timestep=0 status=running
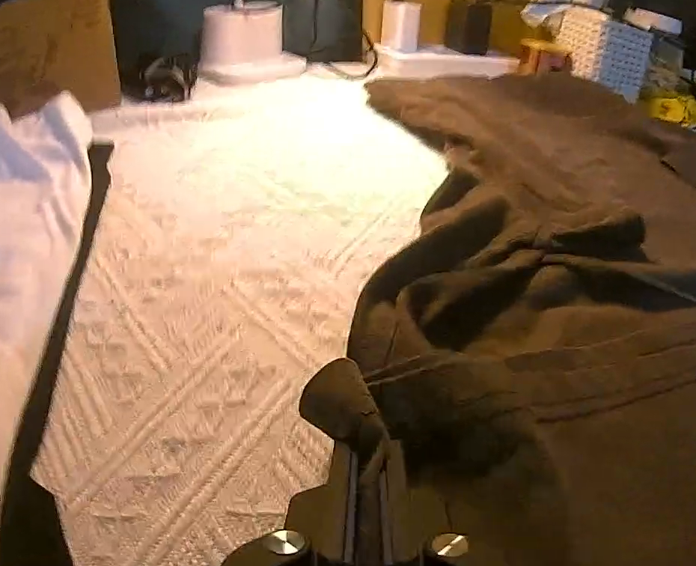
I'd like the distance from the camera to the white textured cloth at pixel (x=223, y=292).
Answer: It's 18.9 centimetres away.
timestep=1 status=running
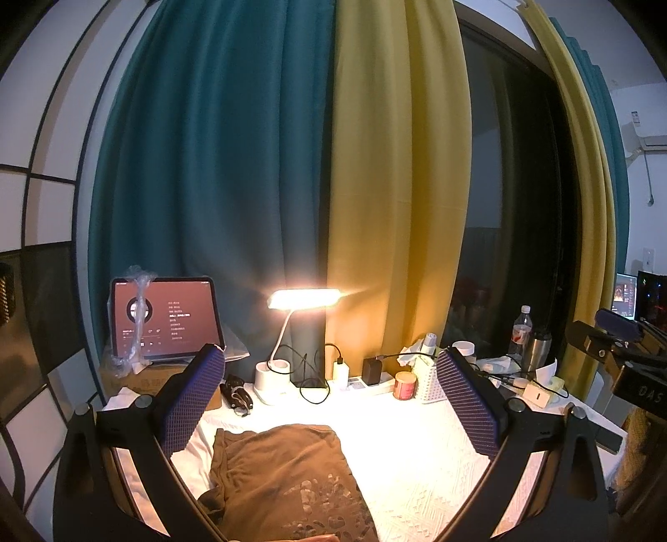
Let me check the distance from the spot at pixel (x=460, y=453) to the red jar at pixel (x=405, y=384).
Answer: That's roughly 23.9 centimetres.
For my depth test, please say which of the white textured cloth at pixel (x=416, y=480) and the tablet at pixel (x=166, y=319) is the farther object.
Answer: The tablet, it's more distant.
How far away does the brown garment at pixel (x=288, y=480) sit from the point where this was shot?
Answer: Maybe 30.5 centimetres.
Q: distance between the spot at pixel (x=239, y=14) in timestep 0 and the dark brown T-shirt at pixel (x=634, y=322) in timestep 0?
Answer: ~44.1 centimetres
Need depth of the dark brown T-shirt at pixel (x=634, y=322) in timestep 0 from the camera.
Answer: It's 18.6 centimetres away.
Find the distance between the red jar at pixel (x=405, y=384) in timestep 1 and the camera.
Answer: Around 58.8 centimetres.
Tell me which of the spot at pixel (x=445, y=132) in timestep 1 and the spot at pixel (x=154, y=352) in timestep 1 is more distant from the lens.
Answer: That would be the spot at pixel (x=445, y=132) in timestep 1.
